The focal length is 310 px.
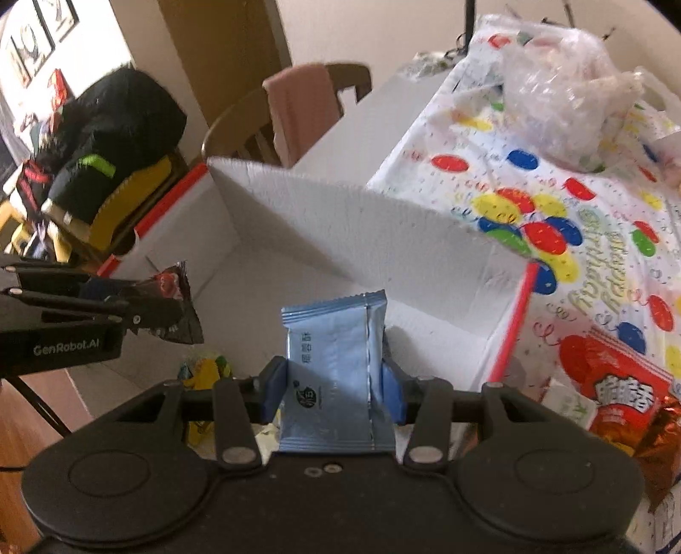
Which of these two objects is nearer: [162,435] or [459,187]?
[162,435]

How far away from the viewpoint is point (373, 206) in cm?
19.3

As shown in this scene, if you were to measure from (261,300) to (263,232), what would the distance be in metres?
0.065

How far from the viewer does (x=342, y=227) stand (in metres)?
0.227

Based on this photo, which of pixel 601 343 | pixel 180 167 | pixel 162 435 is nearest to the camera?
pixel 162 435

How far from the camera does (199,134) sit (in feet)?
5.576

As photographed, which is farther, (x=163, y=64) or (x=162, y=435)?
(x=163, y=64)

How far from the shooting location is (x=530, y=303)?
23.8 centimetres

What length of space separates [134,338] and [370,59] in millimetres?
940

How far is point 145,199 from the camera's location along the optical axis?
141.5 cm

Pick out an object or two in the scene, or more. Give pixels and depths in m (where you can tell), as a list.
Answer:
- red snack bag [616,388]
- brown candy bag [189,321]: 0.205 m
- dotty cloth [553,212]: 0.285 m
- light blue packet [334,370]: 0.130 m

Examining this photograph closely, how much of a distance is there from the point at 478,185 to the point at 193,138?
1892 millimetres

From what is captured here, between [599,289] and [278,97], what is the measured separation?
620mm

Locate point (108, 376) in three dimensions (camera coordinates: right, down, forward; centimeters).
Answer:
(-18.6, 7.1, 20.6)

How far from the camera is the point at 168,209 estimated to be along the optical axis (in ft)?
0.764

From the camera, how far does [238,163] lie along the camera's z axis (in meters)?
0.233

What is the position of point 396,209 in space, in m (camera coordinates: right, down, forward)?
(0.037, -0.048, 0.184)

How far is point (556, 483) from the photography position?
40mm
